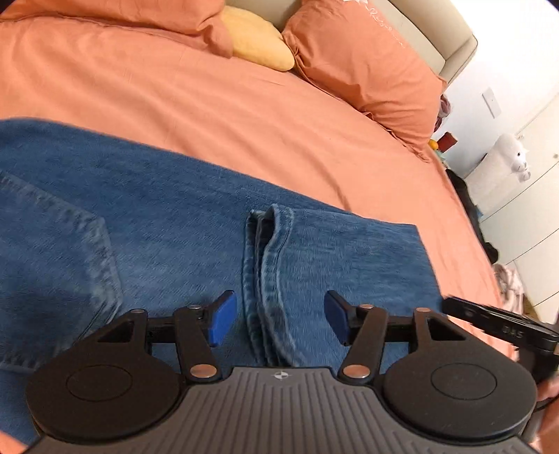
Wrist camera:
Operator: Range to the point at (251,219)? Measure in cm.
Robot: 23.4cm
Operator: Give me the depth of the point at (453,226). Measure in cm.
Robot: 62.3cm
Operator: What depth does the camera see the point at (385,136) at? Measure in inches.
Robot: 26.1in
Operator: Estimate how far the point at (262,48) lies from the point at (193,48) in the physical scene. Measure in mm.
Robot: 157mm
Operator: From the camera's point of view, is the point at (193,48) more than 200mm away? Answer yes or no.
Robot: yes
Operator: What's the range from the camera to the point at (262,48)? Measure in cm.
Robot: 46.0cm
